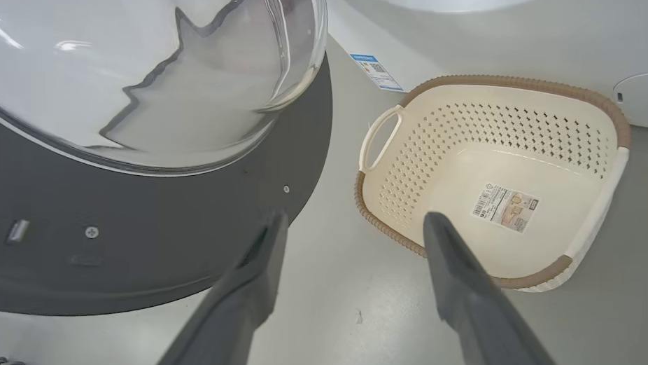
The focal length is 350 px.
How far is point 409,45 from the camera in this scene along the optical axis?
0.51 m

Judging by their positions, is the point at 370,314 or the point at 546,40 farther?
the point at 370,314

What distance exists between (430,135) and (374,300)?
0.28 metres

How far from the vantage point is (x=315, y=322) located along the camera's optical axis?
606mm

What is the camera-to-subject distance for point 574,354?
360mm

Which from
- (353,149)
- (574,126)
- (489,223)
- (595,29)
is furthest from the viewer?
(353,149)

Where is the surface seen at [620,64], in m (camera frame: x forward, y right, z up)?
(0.321, 0.294, 0.118)

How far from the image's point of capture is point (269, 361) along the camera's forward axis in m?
0.63

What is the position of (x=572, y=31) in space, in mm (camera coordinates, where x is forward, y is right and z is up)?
(321, 242, 148)

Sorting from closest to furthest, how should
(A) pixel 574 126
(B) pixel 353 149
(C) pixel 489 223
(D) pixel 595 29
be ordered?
(D) pixel 595 29 < (A) pixel 574 126 < (C) pixel 489 223 < (B) pixel 353 149

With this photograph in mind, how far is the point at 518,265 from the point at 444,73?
30.1 centimetres

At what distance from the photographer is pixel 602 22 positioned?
11.53 inches

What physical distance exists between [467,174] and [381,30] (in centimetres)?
25.8

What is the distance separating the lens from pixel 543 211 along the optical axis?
1.454 feet

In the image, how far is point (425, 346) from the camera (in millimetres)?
471

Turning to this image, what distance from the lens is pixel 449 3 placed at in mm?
394

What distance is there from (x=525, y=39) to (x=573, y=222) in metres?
0.23

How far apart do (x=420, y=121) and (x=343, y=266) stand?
292 millimetres

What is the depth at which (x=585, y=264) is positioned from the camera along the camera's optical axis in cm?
39.0

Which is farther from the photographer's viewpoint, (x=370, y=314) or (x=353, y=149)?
(x=353, y=149)

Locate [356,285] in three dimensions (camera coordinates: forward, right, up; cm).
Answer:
(59.0, 5.6, -18.0)

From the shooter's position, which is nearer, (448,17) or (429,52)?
(448,17)

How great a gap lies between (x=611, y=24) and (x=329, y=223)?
1.731 ft
